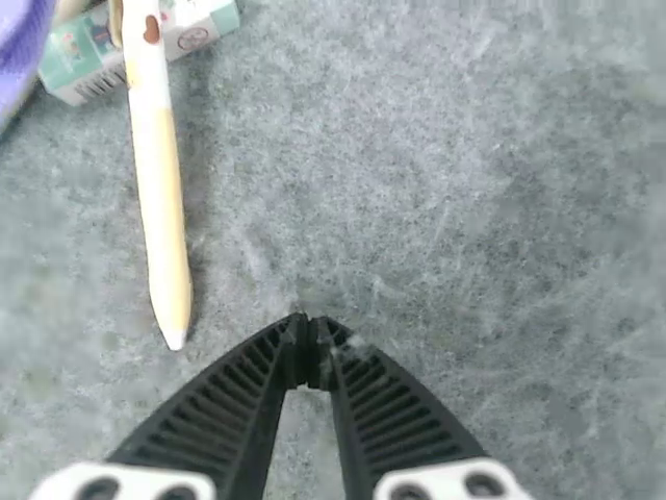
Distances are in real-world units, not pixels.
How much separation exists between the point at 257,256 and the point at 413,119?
64 mm

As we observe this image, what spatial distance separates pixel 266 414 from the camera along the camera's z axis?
98 mm

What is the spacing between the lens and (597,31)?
0.495ft

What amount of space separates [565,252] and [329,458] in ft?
0.301

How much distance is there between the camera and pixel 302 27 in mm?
149

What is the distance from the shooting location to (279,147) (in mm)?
143

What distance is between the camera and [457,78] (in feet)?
0.484

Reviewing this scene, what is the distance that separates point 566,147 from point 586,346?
0.060 m

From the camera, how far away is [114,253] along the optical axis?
0.451 ft

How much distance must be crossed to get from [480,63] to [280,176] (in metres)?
0.073

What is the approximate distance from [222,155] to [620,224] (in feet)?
0.402

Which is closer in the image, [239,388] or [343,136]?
[239,388]

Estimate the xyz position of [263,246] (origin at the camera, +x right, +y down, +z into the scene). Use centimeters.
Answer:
(-2.4, -0.1, 13.9)

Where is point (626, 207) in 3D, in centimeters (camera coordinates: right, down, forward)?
(8.7, -1.3, 14.4)

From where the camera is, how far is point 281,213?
0.461 ft

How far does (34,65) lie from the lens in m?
0.139

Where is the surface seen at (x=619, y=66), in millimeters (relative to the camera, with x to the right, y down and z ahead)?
(88, -59, 150)

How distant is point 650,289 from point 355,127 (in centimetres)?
10.1

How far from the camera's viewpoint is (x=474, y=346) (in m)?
0.137

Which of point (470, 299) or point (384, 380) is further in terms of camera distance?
point (470, 299)
